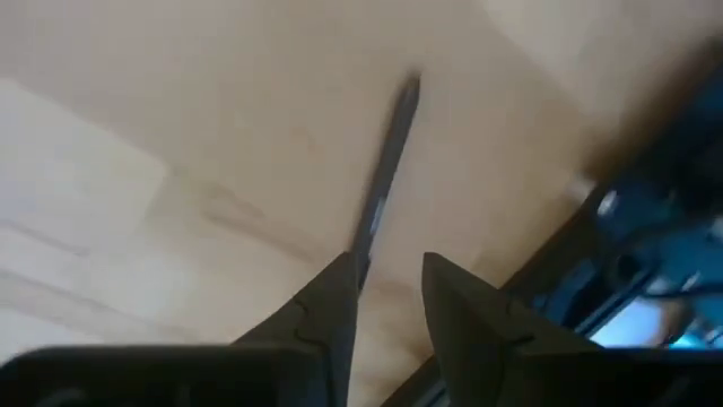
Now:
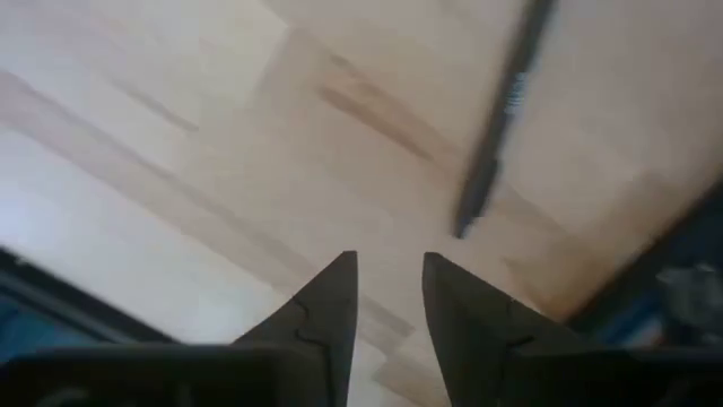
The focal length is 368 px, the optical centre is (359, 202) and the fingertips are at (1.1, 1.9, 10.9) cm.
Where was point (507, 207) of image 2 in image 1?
[379, 285]
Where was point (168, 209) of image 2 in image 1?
[70, 318]
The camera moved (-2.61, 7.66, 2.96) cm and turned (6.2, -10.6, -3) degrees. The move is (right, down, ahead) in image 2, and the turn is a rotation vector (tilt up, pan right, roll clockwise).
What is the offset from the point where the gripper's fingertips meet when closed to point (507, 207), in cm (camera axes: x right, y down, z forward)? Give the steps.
Match in image 1: (379, 285)
Lens distortion: small
Without the rotation = (379, 285) rotated by (-6.2, 10.6, 3) degrees = (445, 334)
Parallax in y = 334 - 207 = 127 px
Pixels from centre = 334 - 202 = 132 px
Depth = (focal length * move down - pixels from centre * move ahead) / parallax = (368 * 7.66 - 132 * 2.96) / 127 = (2818.88 - 390.72) / 127 = 2428.16 / 127 = 19.1 cm
Right of the camera = (x - centre x) * depth / focal length = (507 - 359) * 19.1 / 368 = 7.7 cm
Down from the camera = (y - centre y) * depth / focal length = (207 - 202) * 19.1 / 368 = 0.3 cm
From the fingertips = (right, down, depth) - fingertips = (7.7, 0.3, 19.1) - (1.1, 1.9, 10.9) = (6.6, -1.6, 8.2) cm
Between the fingers? no
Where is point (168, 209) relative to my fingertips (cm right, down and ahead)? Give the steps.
Match in image 1: (70, 318)
Lens distortion: small
Without the rotation = (70, 318) rotated by (-6.2, 10.6, 3) degrees = (153, 334)
Parallax in y = 334 - 209 = 125 px
Pixels from centre = 334 - 202 = 132 px
Depth = (focal length * move down - pixels from centre * move ahead) / parallax = (368 * 7.66 - 132 * 2.96) / 125 = (2818.88 - 390.72) / 125 = 2428.16 / 125 = 19.4 cm
Right of the camera = (x - centre x) * depth / focal length = (168 - 359) * 19.4 / 368 = -10.1 cm
Down from the camera = (y - centre y) * depth / focal length = (209 - 202) * 19.4 / 368 = 0.4 cm
From the fingertips = (right, down, depth) - fingertips = (-10.1, 0.4, 19.4) - (1.1, 1.9, 10.9) = (-11.2, -1.5, 8.5) cm
Between the fingers? no
